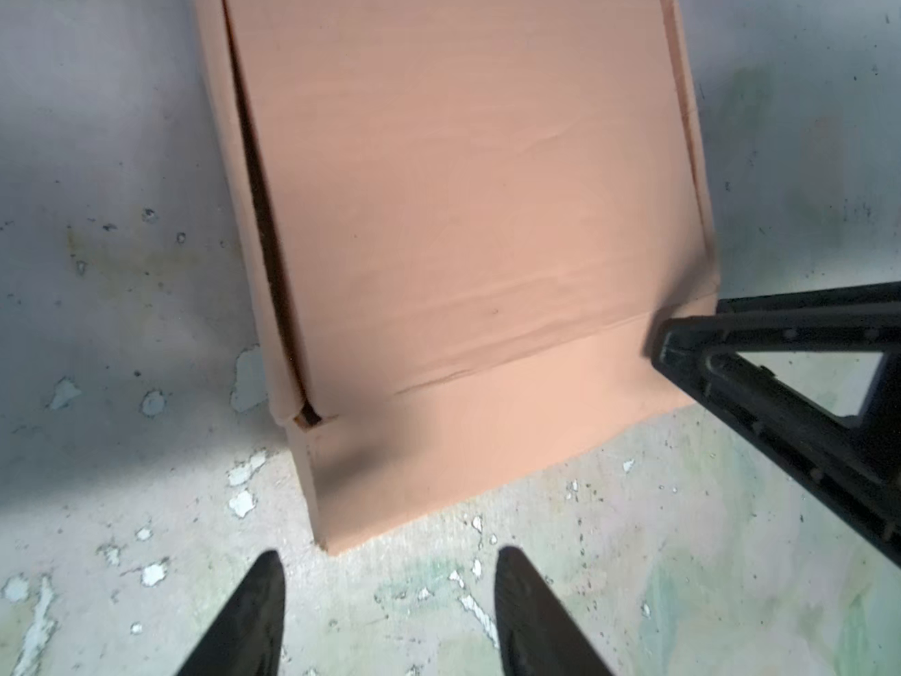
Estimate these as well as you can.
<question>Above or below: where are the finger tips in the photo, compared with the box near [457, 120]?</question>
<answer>In the photo, the finger tips are below the box near [457, 120].</answer>
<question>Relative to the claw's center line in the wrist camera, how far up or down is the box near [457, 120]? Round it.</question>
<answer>Moving 7 centimeters up aligns it.</answer>
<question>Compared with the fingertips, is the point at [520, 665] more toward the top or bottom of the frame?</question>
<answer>The point at [520, 665] is closer to the bottom edge than the fingertips.</answer>
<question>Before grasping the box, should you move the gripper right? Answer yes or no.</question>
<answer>Yes.</answer>
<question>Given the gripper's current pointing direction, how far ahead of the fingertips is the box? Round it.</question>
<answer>7 centimeters forward.</answer>
